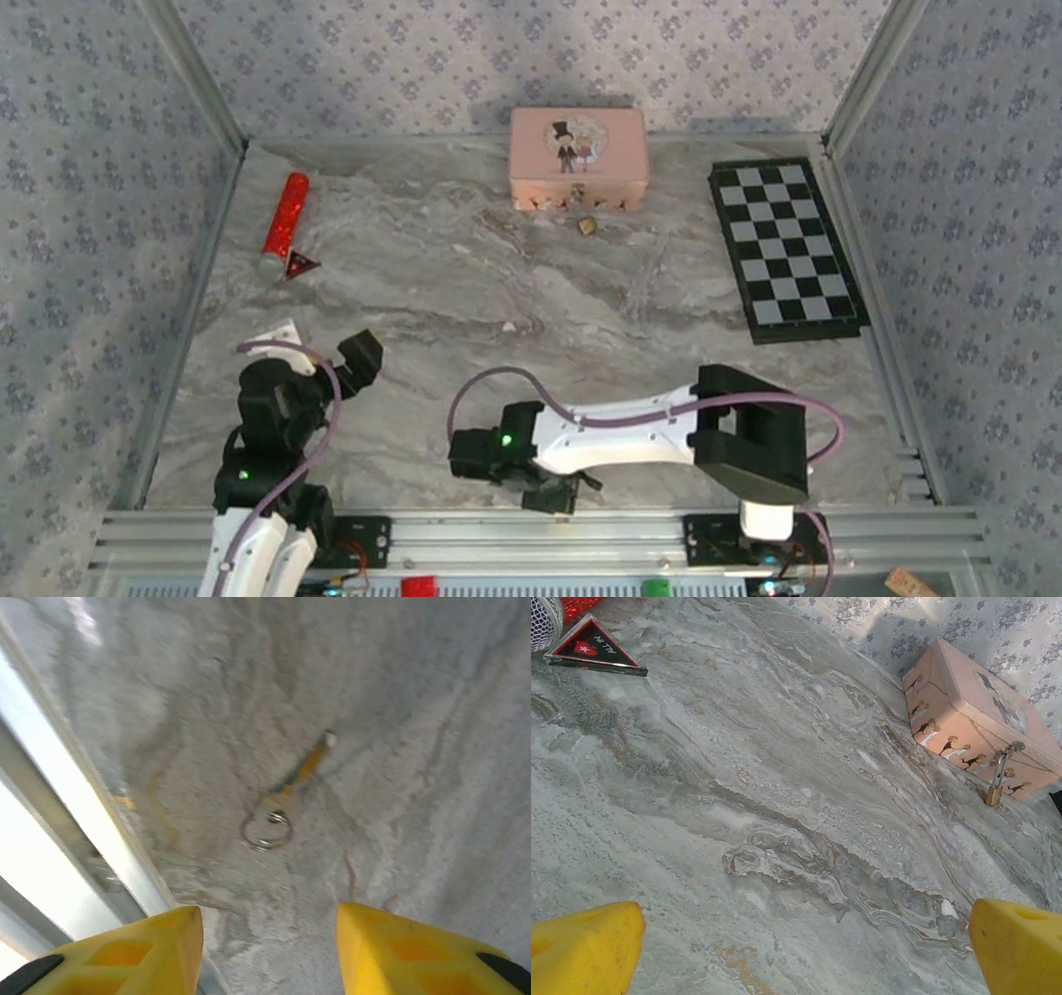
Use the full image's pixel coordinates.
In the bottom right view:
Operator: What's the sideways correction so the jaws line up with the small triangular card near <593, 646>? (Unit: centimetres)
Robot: left by 17.1 centimetres
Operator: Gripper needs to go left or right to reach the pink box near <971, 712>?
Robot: right
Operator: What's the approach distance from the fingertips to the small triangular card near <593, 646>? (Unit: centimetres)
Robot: 21.6 centimetres
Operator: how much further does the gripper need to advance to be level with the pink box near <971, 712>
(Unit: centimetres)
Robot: 35.8 centimetres
